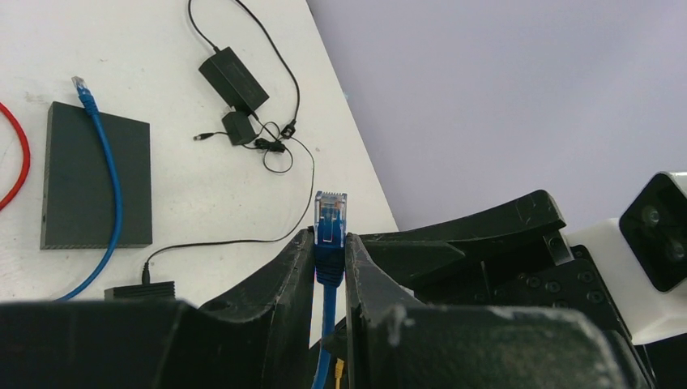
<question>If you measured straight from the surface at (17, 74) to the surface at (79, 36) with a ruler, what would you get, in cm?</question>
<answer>Approximately 9.5cm.</answer>
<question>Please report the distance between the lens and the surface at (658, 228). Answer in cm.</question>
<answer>Approximately 15.3cm.</answer>
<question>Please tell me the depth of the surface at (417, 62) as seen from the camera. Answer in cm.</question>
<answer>Approximately 80.2cm.</answer>
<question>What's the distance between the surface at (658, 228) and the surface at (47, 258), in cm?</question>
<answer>Approximately 48.8cm.</answer>
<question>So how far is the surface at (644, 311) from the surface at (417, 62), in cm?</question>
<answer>Approximately 74.0cm.</answer>
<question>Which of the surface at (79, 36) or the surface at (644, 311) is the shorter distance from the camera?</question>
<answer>The surface at (644, 311).</answer>
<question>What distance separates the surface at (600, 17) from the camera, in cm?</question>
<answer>Approximately 60.9cm.</answer>
